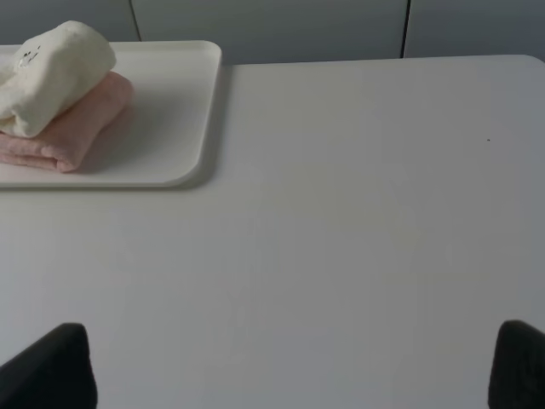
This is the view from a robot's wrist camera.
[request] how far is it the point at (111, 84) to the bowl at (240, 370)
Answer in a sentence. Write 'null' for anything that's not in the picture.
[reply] null
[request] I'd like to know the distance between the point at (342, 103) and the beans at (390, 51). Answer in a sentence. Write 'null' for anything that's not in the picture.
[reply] null
[request] tray visible?
[reply] yep
[request] What's the depth to the point at (463, 303)? Tell me briefly.
[reply] Estimated at 0.42 meters.
